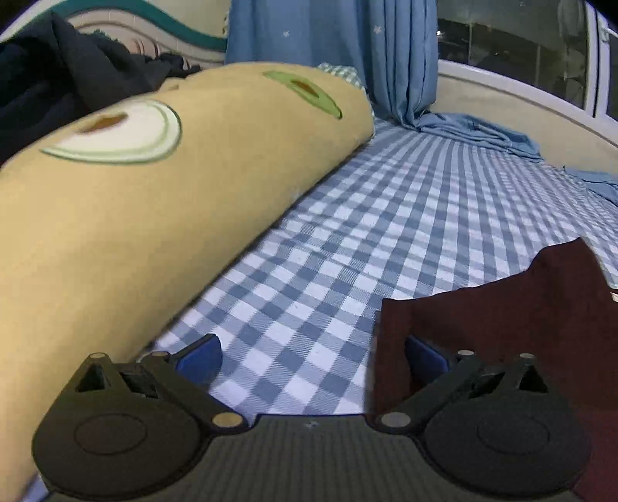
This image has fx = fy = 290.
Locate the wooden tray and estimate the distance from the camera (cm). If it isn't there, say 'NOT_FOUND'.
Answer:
NOT_FOUND
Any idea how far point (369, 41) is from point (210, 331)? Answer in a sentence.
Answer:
I'd say 110.0 centimeters.
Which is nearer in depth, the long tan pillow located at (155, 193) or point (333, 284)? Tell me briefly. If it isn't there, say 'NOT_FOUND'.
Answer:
Going with the long tan pillow located at (155, 193).
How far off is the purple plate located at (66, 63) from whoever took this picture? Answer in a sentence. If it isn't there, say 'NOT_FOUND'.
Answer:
NOT_FOUND
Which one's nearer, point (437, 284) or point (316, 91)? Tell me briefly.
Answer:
Looks like point (437, 284).
